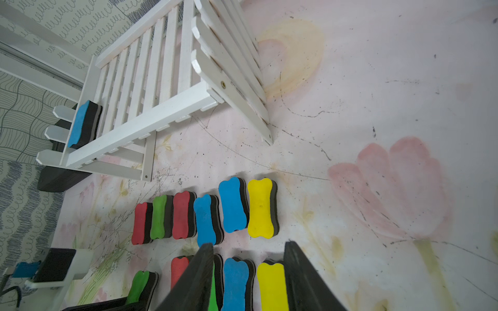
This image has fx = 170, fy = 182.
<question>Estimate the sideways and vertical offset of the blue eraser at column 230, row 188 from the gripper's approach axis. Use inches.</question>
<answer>left by 1.0 inches, down by 3.0 inches</answer>
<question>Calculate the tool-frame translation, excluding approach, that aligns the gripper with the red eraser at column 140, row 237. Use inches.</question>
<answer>left by 7.9 inches, down by 7.5 inches</answer>
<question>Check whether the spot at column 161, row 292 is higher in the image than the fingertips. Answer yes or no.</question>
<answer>no</answer>
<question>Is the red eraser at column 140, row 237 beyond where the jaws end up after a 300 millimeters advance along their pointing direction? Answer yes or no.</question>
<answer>no</answer>
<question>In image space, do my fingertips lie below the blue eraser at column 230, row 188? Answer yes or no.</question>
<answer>yes</answer>
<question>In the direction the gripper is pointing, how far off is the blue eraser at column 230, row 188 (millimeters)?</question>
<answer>150 millimeters</answer>
